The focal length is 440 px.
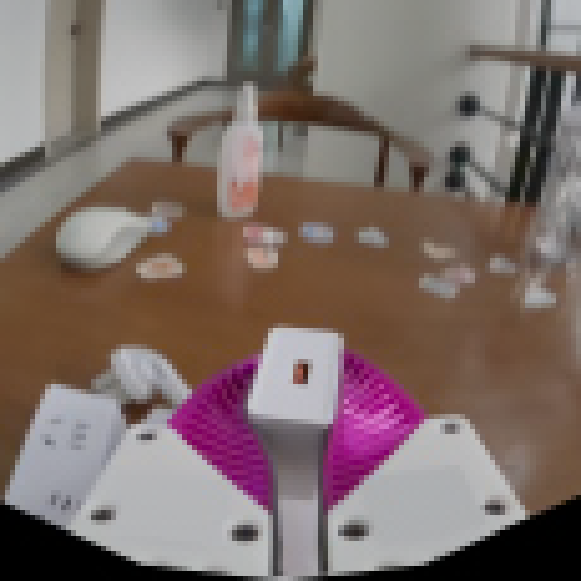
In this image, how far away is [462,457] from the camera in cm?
9.1

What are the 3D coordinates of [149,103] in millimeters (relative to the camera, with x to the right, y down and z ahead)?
(-1598, -2021, 4432)

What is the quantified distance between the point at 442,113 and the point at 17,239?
1.86 metres

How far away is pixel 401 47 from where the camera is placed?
4.344 ft

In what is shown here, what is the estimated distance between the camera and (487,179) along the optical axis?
1.25 metres

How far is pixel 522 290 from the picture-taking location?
423 millimetres

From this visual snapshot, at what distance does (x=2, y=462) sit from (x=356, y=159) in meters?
1.67

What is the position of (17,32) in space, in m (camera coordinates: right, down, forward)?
(-1.705, -1.459, 1.978)

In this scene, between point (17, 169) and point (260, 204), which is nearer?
point (260, 204)

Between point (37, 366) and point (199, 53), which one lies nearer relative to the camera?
point (37, 366)

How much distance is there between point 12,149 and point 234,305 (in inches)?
106.73

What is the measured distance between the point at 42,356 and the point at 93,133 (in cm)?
364.2

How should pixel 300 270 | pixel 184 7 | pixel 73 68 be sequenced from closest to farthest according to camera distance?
pixel 300 270
pixel 73 68
pixel 184 7

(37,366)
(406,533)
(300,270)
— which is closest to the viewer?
(406,533)

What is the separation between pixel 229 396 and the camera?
0.429 feet

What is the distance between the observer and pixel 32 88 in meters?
2.33

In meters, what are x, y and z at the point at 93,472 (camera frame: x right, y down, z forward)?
(-0.085, 0.087, 0.172)

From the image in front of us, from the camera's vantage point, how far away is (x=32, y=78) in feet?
7.55

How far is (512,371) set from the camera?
31.2 centimetres

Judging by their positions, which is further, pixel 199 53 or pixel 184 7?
pixel 199 53

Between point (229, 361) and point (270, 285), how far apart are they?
10.8 cm

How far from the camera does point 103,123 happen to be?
3.53 metres

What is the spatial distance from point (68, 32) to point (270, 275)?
11.379 ft
